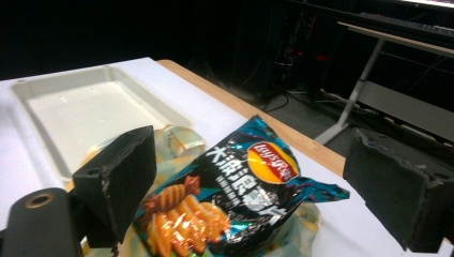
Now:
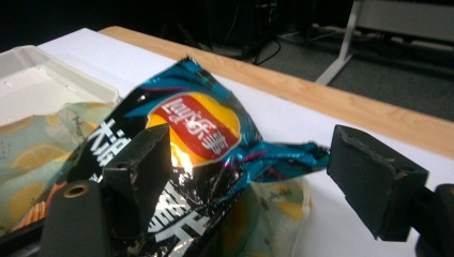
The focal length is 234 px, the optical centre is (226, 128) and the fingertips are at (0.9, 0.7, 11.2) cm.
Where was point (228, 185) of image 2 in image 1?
[292, 197]
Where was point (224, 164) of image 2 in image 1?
[289, 185]
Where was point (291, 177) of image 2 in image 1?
[319, 202]
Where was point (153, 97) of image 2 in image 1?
[247, 140]
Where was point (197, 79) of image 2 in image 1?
[265, 132]
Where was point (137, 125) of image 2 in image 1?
[242, 154]
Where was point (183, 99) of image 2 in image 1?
[266, 145]
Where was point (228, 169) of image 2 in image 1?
[291, 189]
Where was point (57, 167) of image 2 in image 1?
[176, 166]
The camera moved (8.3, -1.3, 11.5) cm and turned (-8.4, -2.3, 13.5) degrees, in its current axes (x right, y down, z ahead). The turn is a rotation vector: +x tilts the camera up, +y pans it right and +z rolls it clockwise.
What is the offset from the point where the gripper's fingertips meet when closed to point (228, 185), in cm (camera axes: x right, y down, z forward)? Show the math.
In image 1: (292, 197)
Lens distortion: small
Corrected for the turn = (292, 197) rotated by (8.4, 2.3, -13.5) degrees = (310, 144)
Parallax in x = 310 - 228 = 82 px
Pixels from centre = 310 - 226 = 84 px
Depth = (focal length · move right - pixels from centre · move ahead) / parallax = (234 · 8.3 - 84 · 11.5) / 82 = (1942.2 - 966) / 82 = 976.2 / 82 = 11.9 cm
Right of the camera = (x - centre x) · depth / focal length = (228 - 226) · 11.9 / 234 = 0.1 cm
Down from the camera = (y - centre y) · depth / focal length = (185 - 128) · 11.9 / 234 = 2.9 cm
Offset = (right, down, depth) - fingertips = (0.1, 2.9, 11.9) - (0.9, 0.7, 11.2) = (-0.8, 2.2, 0.7) cm
If I closed now, would that point be between the fingertips? no
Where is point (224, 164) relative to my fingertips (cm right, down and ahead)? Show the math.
In image 1: (289, 185)
Lens distortion: small
Corrected for the turn = (289, 185) rotated by (8.4, 2.3, -13.5) degrees = (305, 133)
Parallax in x = 305 - 224 = 81 px
Pixels from centre = 305 - 226 = 79 px
Depth = (focal length · move right - pixels from centre · move ahead) / parallax = (234 · 8.3 - 79 · 11.5) / 81 = (1942.2 - 908.5) / 81 = 1033.7 / 81 = 12.8 cm
Right of the camera = (x - centre x) · depth / focal length = (224 - 226) · 12.8 / 234 = -0.1 cm
Down from the camera = (y - centre y) · depth / focal length = (164 - 128) · 12.8 / 234 = 2.0 cm
Offset = (right, down, depth) - fingertips = (-0.1, 2.0, 12.8) - (0.9, 0.7, 11.2) = (-1.0, 1.3, 1.6) cm
If I closed now, would that point be between the fingertips? maybe
